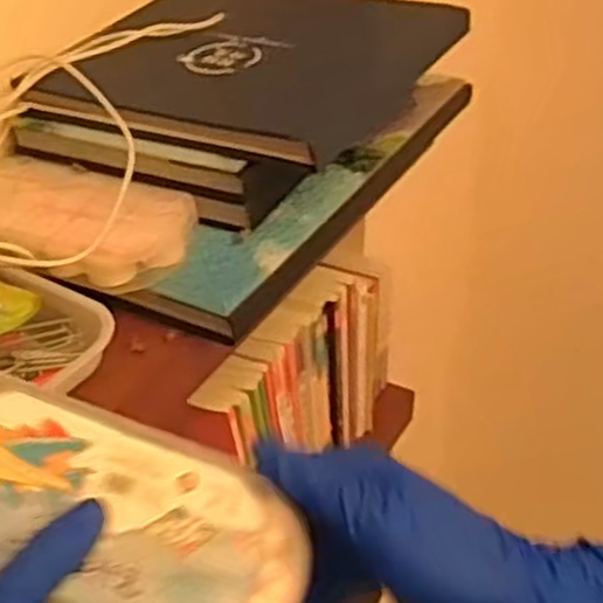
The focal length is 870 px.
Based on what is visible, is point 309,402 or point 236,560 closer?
point 236,560

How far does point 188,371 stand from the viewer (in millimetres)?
555

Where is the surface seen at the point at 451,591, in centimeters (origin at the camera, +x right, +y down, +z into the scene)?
(5.5, 10.8, 32.5)

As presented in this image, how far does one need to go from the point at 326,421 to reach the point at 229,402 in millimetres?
218

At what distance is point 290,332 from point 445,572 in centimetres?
42.8

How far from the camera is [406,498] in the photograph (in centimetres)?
33.3

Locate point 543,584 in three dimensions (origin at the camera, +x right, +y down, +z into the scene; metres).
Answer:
(0.089, 0.105, 0.328)

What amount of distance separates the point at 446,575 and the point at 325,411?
1.733 feet

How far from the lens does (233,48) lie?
2.190 ft

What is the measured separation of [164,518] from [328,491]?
0.07 meters

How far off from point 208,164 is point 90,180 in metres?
0.10

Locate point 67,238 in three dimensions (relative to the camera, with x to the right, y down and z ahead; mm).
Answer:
(-154, -41, 562)

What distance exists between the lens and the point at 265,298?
55.5 cm

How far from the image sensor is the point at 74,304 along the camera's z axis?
0.52m

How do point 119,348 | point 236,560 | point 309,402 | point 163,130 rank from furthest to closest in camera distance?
point 309,402
point 163,130
point 119,348
point 236,560

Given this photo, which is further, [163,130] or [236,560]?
[163,130]

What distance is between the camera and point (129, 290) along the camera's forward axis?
55.9cm

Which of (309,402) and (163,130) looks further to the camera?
(309,402)

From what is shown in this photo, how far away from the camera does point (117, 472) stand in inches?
13.23

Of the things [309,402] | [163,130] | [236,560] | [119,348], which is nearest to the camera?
[236,560]

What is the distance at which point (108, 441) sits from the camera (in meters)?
0.34

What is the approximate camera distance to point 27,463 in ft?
1.09

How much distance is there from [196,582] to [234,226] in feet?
1.02
